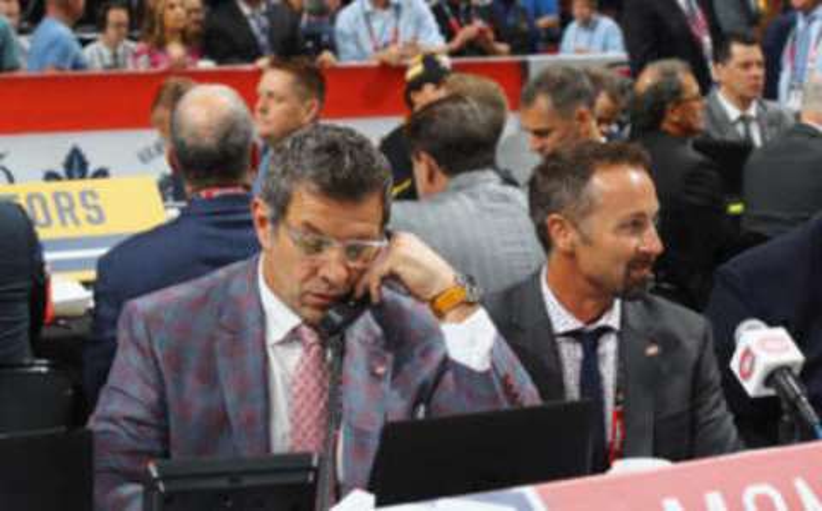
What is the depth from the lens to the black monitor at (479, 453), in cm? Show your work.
Edges: (372, 466), (589, 439)
True size across the view ≈ 34.5 cm
Size in pixels = √((589 - 372)² + (466 - 439)²) = 219 px
Focal length ≈ 1680 px
Distance from the camera = focal length · true size / size in pixels = 1680 · 34.5 / 219 = 264.7 cm
